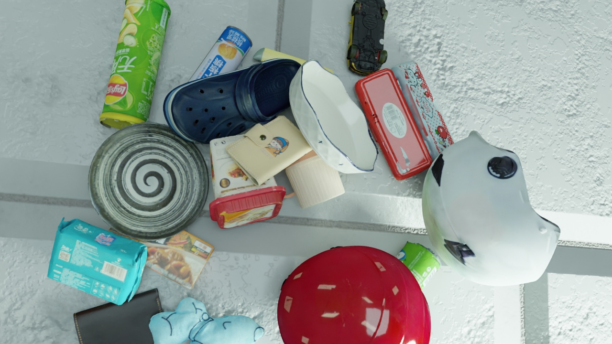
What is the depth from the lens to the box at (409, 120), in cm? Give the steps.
Edges: (379, 70), (426, 169)
Physical span across the line of sight ~ 20.2 cm
Span in the image = sqrt((426 - 379)**2 + (169 - 70)**2) = 110 px
Focal length ~ 440 px
Distance = focal length * physical span / span in the image = 440 * 20.2 / 110 = 80.8 cm
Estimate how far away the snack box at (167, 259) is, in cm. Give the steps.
Edges: (131, 238), (198, 276)
Physical span across the line of sight ~ 12.0 cm
Span in the image = sqrt((198 - 131)**2 + (276 - 238)**2) = 77 px
Distance = focal length * physical span / span in the image = 440 * 12.0 / 77 = 68.6 cm
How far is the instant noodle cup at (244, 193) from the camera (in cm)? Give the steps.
Edges: (242, 134), (242, 225)
Physical span across the line of sight ~ 14.4 cm
Span in the image = 225 - 134 = 91 px
Distance = focal length * physical span / span in the image = 440 * 14.4 / 91 = 69.6 cm
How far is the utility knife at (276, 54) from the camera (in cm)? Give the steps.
Edges: (253, 57), (331, 70)
Physical span across the line of sight ~ 14.3 cm
Span in the image = sqrt((331 - 253)**2 + (70 - 57)**2) = 79 px
Distance = focal length * physical span / span in the image = 440 * 14.3 / 79 = 79.6 cm
